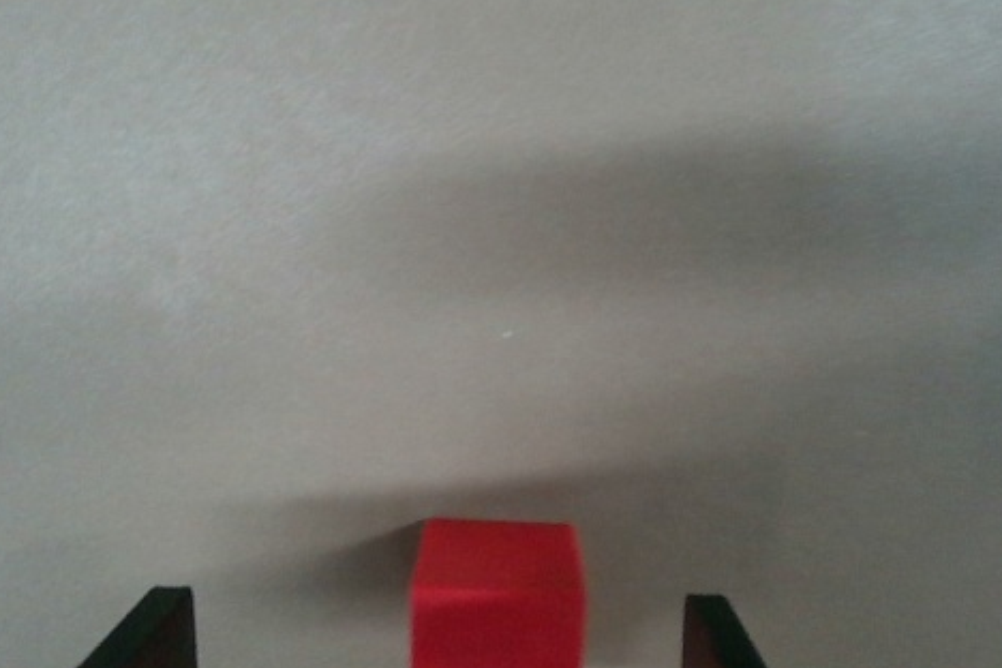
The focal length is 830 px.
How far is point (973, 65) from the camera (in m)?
0.172
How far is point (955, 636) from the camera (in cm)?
19.3
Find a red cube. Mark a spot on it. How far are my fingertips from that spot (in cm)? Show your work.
Where the fingertips would meet: pixel (440, 646), depth ~ 16.4 cm
Red cube: pixel (497, 634), depth ~ 15.7 cm
Forward = object depth - fingertip depth = 15.7 - 16.4 = -0.7 cm
Right of the fingertips ~ 1.1 cm
Down from the fingertips ~ -0.5 cm
Distance = sqrt(forward**2 + right**2 + down**2) = sqrt((-0.7)**2 + 1.1**2 + (-0.5)**2) = 1.4 cm
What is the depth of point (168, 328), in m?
0.186
